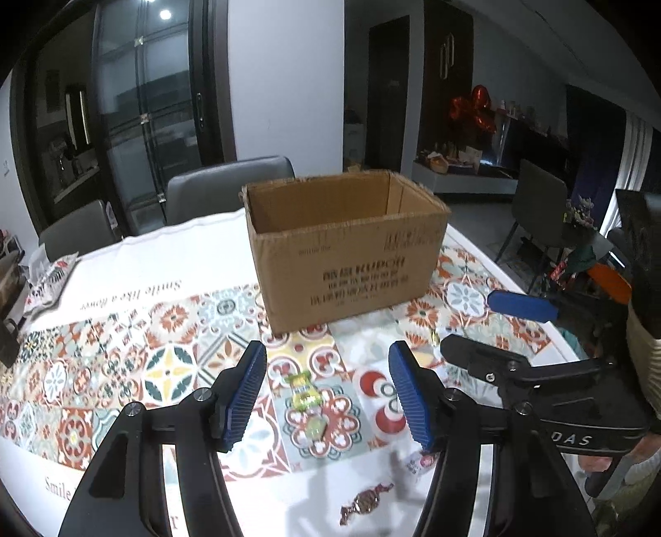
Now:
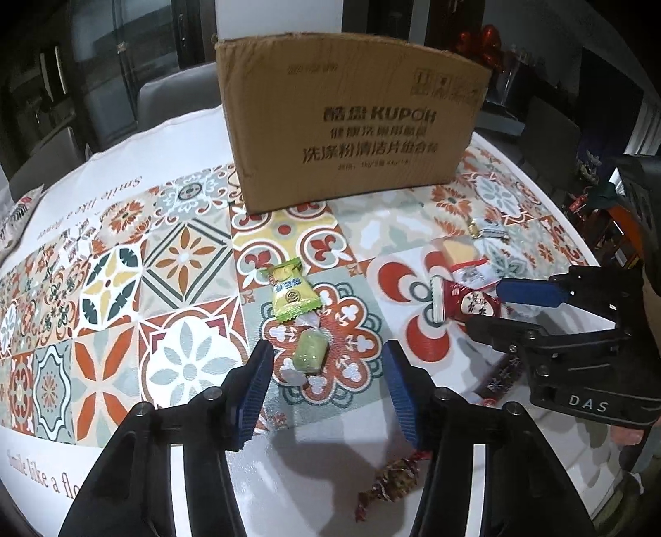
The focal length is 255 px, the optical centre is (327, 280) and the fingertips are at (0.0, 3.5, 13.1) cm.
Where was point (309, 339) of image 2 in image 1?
[315, 421]
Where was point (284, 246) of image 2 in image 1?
[299, 361]
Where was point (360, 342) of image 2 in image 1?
[346, 422]
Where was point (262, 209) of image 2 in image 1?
[283, 330]
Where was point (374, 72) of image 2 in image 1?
[357, 244]
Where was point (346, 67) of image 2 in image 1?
[336, 245]
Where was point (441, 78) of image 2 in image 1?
[406, 233]
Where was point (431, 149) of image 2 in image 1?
[403, 280]
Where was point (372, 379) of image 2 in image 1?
[353, 444]
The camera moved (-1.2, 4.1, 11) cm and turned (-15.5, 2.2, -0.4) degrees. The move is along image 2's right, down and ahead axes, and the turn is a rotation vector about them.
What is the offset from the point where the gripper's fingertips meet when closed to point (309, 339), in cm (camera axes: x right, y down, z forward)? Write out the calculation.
Match in image 1: (315, 421)
Lens distortion: too large to triangulate
Depth: about 15.0 cm
Right of the camera = (x - centre x) * depth / focal length = (309 - 327) * 15.0 / 255 = -1.1 cm
Down from the camera = (y - centre y) * depth / focal length = (339 - 280) * 15.0 / 255 = 3.5 cm
Offset = (right, down, depth) - fingertips = (-1.1, 3.5, 15.0) - (0.0, 3.5, 13.1) = (-1.1, 0.0, 1.9) cm
Is that point where the fingertips would close? no
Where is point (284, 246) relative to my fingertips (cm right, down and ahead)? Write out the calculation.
Match in image 1: (299, 361)
Lens distortion: too large to triangulate
Depth: about 20.1 cm
Right of the camera = (x - centre x) * depth / focal length = (284 - 327) * 20.1 / 255 = -3.4 cm
Down from the camera = (y - centre y) * depth / focal length = (246 - 280) * 20.1 / 255 = -2.7 cm
Offset = (right, down, depth) - fingertips = (-3.4, -2.7, 20.1) - (0.0, 3.5, 13.1) = (-3.4, -6.2, 7.0) cm
Is that point where the fingertips would close? no
